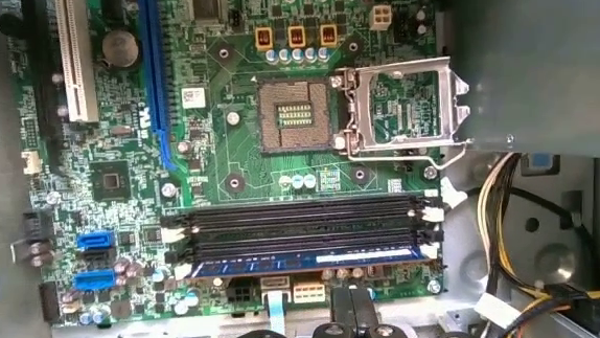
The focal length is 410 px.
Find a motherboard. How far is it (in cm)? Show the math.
Location: (234, 97)
Endpoints: (20, 130), (467, 112)
Size in pixels = √((467 − 20)² + (130 − 112)²) = 447 px
Physical size ≈ 25.3 cm
Distance = focal length × physical size / size in pixels = 410 × 25.3 / 447 = 23.2 cm
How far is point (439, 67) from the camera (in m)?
0.224
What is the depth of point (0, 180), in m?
0.220
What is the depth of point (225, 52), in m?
0.237
